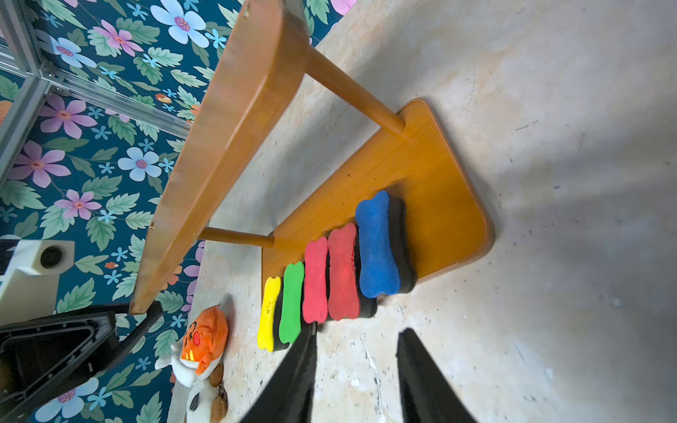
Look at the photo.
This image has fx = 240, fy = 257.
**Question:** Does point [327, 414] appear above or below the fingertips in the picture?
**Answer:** Below

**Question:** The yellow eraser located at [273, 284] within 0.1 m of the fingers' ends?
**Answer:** No

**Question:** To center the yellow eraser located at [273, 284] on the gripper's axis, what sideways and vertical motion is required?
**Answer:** Left 0.088 m / down 0.108 m

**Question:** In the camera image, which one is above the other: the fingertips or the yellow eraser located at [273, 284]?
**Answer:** The yellow eraser located at [273, 284]

